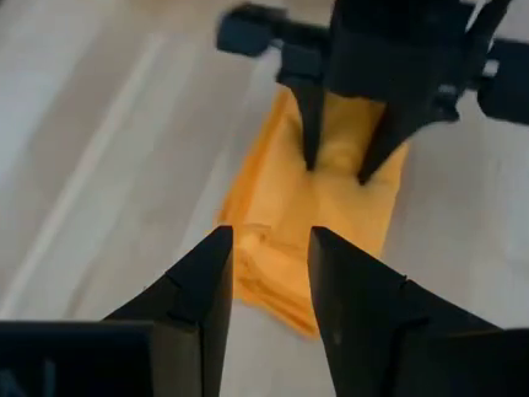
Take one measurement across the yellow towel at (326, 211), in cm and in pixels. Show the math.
Actual span ≈ 10.7 cm
Edges: (241, 169), (383, 239)
Span in the image = √((383 − 241)² + (239 − 169)²) = 158 px
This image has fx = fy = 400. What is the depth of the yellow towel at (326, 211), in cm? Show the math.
Distance = focal length × actual span / span in the image = 400 × 10.7 / 158 = 27.1 cm
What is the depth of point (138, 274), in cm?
25.9
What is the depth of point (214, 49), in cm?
33.3
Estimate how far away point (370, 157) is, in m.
0.272
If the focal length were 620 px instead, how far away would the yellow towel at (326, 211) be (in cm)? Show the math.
Distance = focal length × actual span / span in the image = 620 × 10.7 / 158 = 42.0 cm
